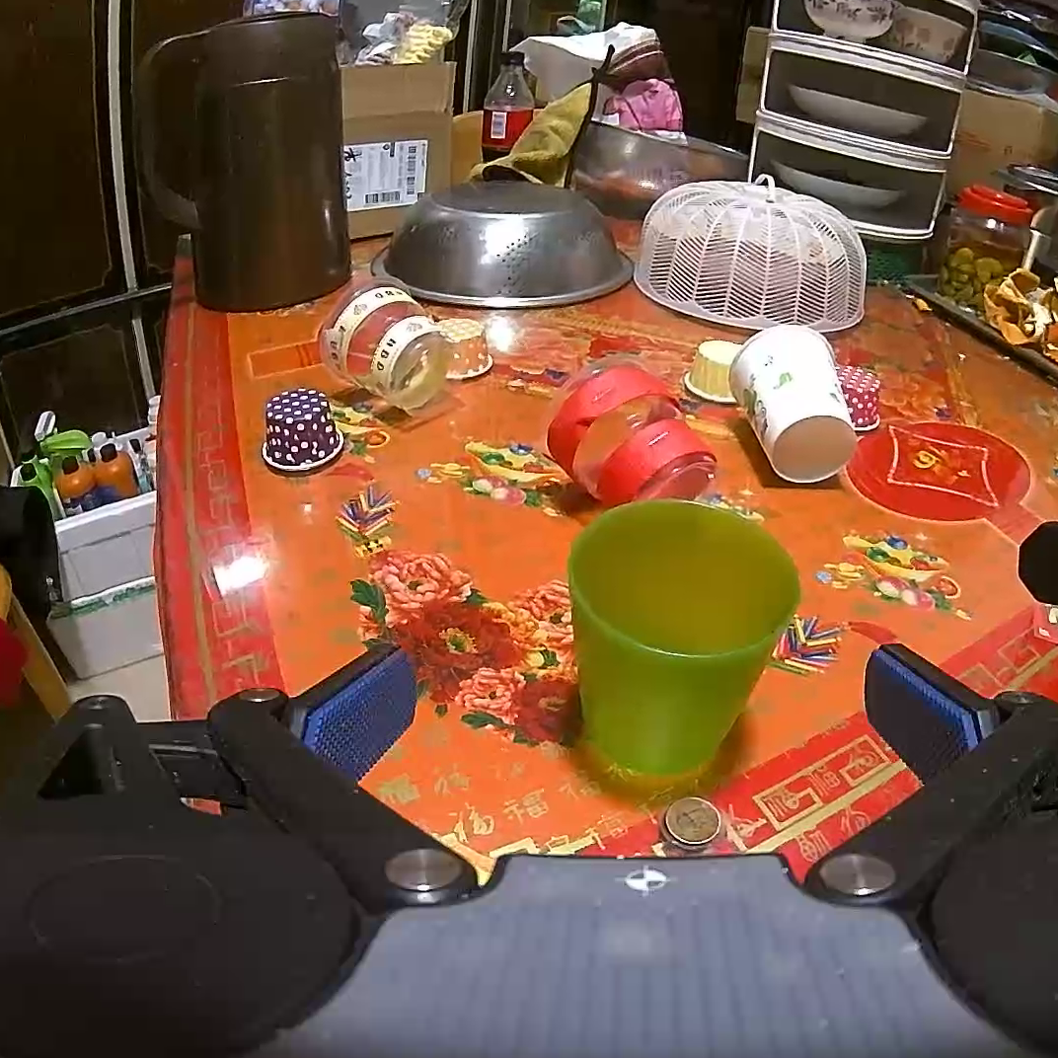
If the column index for the upturned steel colander were accidentally copied from the brown jug, would it be too small or too large, with columns numbered left to right?
too small
To pan the camera from the brown jug toward the white paper cup, which way should it not turn, right or left?
left
If the white paper cup were in the middle of the frame, which direction, right or left, would the camera turn to put the upturned steel colander there instead?
left
If a gripper can open just wide enough to grasp the brown jug, can it open wide enough to grasp the white paper cup?
yes
Suppose the image is mirrored top-to-bottom; is the upturned steel colander then positioned lower in it than the coin @ [691, 823]?
yes
Set down on a tray, which would leave more free space on it, the white paper cup or the brown jug?
the white paper cup
